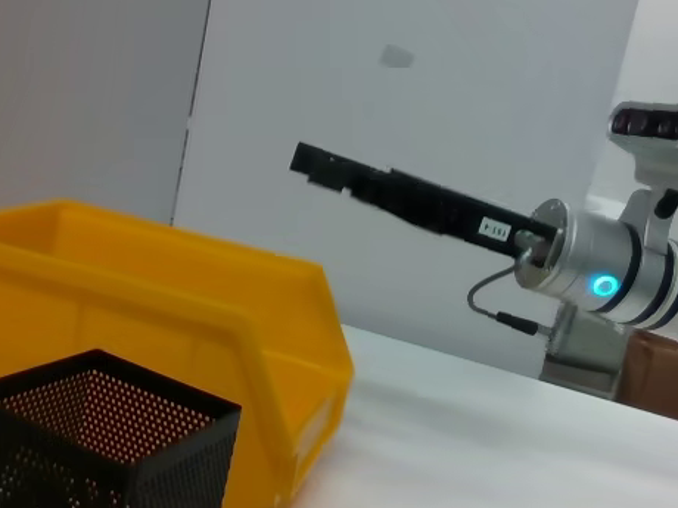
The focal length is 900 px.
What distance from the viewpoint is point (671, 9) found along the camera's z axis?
8.894 ft

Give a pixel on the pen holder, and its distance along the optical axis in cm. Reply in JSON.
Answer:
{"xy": [89, 483], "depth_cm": 28.1}

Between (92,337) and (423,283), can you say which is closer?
(92,337)

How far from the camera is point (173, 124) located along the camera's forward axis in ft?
2.863

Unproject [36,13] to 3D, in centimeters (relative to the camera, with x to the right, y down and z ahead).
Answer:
(-21.4, -17.0, 62.9)

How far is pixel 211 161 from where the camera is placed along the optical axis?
0.912 metres

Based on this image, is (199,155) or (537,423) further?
(199,155)

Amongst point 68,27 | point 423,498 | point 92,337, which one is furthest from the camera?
point 68,27

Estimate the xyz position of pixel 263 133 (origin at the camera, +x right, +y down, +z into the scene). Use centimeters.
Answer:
(-7.6, -12.2, 89.8)

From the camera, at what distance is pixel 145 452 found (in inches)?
14.08

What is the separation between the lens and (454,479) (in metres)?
0.587

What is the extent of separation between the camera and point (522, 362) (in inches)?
35.11

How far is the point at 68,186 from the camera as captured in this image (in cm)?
72.5

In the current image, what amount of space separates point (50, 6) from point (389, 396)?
38.8 cm

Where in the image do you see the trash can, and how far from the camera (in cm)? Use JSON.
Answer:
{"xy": [148, 323], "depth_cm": 43.7}

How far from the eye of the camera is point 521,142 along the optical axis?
2.804 ft

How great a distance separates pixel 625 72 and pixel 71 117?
2.375 m

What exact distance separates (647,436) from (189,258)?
41.9cm

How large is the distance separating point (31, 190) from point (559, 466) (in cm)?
43.8
